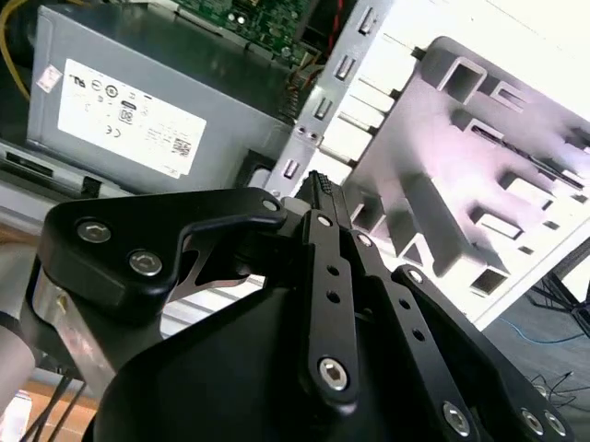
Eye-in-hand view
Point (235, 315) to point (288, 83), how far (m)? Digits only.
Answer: 0.229
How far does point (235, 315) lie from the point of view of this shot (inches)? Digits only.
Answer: 3.1
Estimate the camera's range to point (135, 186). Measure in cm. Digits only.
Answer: 22.7
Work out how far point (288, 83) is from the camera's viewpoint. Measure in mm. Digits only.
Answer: 271
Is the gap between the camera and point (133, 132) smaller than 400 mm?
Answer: yes
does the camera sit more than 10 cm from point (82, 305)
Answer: no
